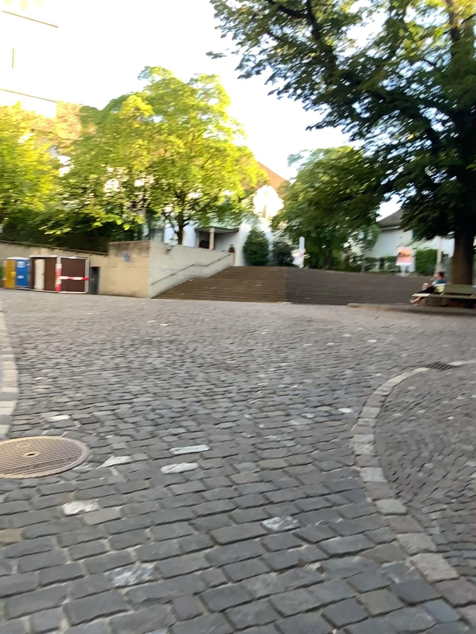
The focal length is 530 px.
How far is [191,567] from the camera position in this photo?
2277mm

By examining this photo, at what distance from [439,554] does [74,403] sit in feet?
10.3

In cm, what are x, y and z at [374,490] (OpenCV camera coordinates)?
(82, 108, 316)

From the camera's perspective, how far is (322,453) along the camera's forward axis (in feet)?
12.2

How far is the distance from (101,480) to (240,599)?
50.2 inches

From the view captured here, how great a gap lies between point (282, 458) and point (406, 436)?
3.69ft

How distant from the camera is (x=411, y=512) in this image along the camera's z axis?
289 centimetres

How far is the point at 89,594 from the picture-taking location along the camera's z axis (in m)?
2.06

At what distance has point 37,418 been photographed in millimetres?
4125

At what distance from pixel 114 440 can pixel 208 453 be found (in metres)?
0.69

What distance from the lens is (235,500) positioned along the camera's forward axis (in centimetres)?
291

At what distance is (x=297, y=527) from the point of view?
2672mm

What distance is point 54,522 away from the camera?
2580 mm

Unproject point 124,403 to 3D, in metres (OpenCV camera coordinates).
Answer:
(-0.98, 0.81, 4.57)

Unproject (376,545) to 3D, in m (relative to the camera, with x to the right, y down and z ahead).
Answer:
(0.68, 1.14, 2.56)

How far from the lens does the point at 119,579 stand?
216 cm
